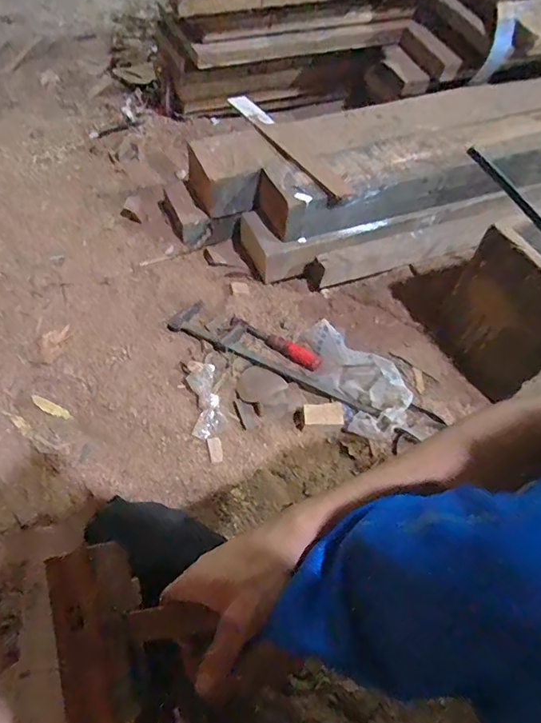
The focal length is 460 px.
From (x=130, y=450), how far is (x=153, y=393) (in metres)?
0.103

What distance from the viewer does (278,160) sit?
871 millimetres

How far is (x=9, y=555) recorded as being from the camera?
0.535 m

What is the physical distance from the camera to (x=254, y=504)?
2.010ft

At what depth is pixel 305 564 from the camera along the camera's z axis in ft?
0.984

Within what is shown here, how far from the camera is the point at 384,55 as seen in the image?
123.9 centimetres

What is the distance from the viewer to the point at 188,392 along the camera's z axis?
71.7 cm

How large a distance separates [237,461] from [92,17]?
1959 millimetres

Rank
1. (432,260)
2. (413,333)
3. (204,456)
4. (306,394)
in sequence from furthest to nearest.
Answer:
1. (432,260)
2. (413,333)
3. (306,394)
4. (204,456)

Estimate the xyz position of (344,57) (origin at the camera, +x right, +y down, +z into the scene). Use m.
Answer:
(0.178, -0.749, 1.250)

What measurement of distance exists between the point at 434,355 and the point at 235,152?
511 mm

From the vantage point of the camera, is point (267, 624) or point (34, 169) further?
point (34, 169)

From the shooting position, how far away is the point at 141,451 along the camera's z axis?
0.644 meters

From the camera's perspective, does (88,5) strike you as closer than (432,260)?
No

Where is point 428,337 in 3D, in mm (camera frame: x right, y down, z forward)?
(272, -38, 829)

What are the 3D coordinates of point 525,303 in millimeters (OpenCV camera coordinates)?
(344, -74, 665)

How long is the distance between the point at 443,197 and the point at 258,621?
879 millimetres

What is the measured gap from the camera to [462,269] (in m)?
0.761

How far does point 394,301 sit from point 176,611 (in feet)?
2.285

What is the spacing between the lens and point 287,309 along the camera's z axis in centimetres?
85.2

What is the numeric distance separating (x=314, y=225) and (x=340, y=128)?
237mm

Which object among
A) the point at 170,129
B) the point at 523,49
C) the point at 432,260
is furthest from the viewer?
the point at 170,129

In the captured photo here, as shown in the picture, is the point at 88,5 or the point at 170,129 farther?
the point at 88,5
